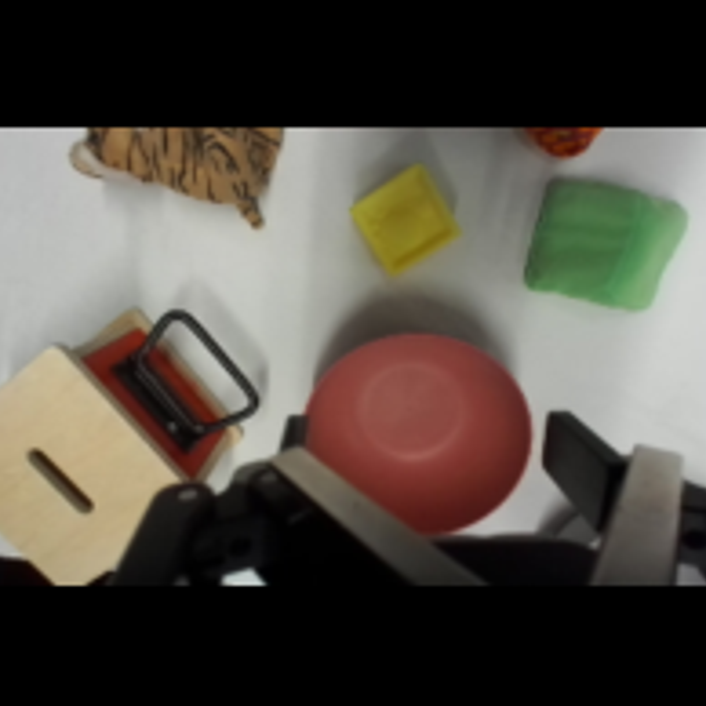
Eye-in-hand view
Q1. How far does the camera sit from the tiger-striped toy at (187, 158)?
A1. About 11.1 in

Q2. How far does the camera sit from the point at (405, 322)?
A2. About 14.5 in

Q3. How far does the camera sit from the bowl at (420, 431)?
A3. About 15.4 in

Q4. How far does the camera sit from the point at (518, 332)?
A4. About 14.4 in

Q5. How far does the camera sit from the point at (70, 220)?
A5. About 14.1 in

